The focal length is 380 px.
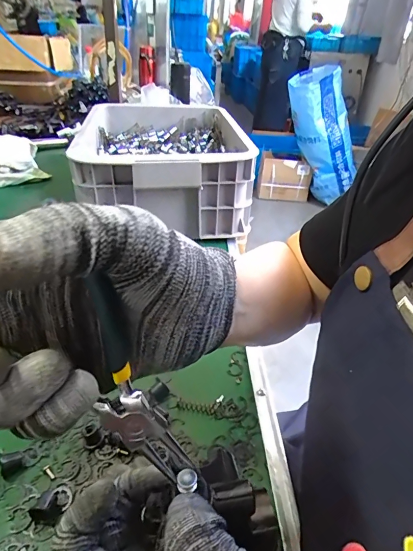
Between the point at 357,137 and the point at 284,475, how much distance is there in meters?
2.074

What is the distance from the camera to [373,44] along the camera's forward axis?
5.692 ft

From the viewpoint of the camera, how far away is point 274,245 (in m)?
0.364

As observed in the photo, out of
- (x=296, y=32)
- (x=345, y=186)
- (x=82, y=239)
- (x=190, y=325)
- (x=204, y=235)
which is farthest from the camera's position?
(x=345, y=186)

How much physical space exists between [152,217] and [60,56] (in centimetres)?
111.2

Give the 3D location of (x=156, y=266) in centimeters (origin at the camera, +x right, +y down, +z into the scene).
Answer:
(-1.9, -0.3, 14.3)

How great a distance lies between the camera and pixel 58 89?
3.628 feet

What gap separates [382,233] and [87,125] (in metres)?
0.582

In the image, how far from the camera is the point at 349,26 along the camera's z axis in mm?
1723

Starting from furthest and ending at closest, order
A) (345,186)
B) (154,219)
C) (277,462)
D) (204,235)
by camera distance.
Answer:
(345,186) > (204,235) > (277,462) > (154,219)

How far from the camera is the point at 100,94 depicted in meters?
1.008

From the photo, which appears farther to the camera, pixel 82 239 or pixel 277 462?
pixel 277 462

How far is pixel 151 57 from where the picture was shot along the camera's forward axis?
1.254 metres

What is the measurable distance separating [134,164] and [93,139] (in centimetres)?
23.9

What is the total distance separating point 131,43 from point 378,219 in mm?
1216

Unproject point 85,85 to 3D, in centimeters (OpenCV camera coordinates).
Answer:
(-30.9, -48.4, 96.7)

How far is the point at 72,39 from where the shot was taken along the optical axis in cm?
105.5

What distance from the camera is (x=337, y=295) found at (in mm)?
267

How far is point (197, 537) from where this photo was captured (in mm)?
150

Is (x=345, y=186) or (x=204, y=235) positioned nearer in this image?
(x=204, y=235)

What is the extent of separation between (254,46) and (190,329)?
275.2 centimetres

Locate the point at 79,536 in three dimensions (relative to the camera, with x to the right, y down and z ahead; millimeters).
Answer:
(-61, 126, 183)
